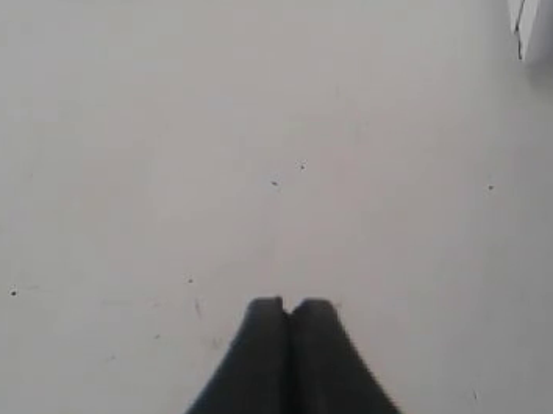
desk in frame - Yes
